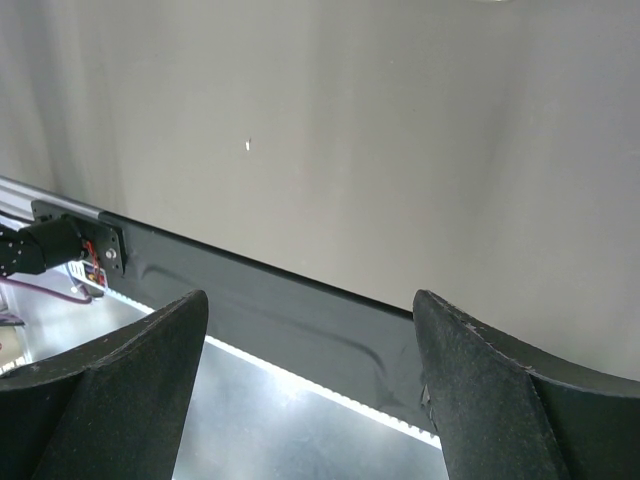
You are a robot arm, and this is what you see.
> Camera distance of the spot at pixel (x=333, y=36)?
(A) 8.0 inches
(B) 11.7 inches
B
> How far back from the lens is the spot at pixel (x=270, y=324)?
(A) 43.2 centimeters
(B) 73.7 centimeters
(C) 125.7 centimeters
A
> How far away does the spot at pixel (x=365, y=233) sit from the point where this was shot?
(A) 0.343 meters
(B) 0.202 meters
A
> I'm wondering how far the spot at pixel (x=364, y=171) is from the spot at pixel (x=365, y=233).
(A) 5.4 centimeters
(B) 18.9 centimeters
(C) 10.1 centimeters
A
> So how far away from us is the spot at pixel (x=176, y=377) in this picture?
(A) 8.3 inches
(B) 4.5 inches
B
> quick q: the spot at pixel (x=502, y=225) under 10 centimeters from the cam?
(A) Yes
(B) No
B
